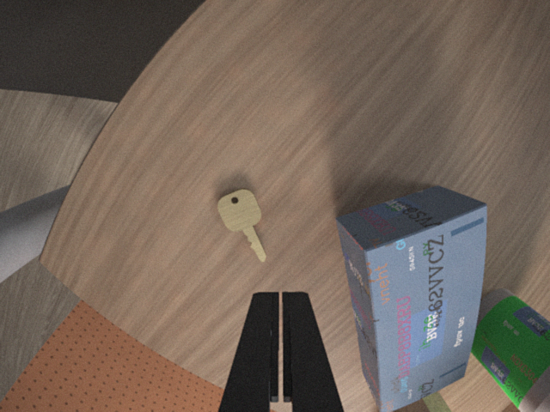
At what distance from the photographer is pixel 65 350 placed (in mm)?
384

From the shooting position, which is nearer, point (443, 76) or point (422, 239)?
point (422, 239)

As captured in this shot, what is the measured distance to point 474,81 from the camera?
144 millimetres

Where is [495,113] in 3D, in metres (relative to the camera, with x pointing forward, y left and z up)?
(0.151, -0.158, 0.066)

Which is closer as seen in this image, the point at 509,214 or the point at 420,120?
the point at 420,120

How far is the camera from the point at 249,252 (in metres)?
0.16

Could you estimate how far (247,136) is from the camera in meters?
0.14

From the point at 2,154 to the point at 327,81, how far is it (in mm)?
1367

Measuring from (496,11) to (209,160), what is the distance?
23.8 cm

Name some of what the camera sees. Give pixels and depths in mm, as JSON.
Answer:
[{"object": "key", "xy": [242, 216], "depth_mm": 153}, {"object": "box", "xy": [415, 290], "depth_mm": 124}, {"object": "bottle", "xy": [515, 349], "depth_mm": 137}]

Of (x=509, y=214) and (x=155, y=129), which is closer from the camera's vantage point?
(x=155, y=129)

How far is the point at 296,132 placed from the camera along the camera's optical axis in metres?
0.15

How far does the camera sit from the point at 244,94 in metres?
0.14

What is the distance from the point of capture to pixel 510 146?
0.519 ft

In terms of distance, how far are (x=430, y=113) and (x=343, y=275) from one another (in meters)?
0.12

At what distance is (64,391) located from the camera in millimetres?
314

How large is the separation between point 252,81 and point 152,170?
73mm

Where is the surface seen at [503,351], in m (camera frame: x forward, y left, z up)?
(0.147, -0.177, -0.113)
